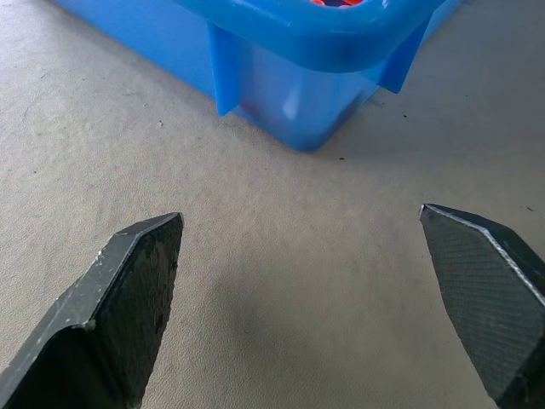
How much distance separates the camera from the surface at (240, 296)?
4.2 inches

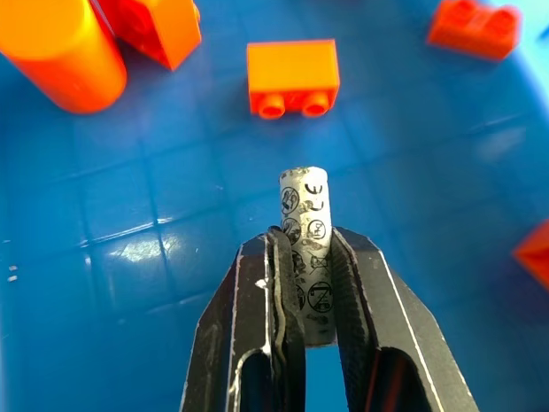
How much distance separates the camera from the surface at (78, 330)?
4.3 inches

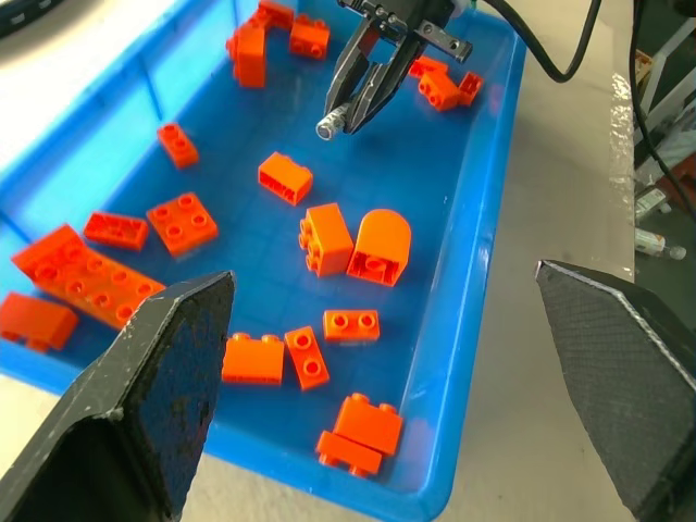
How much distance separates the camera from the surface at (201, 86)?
12.0 inches

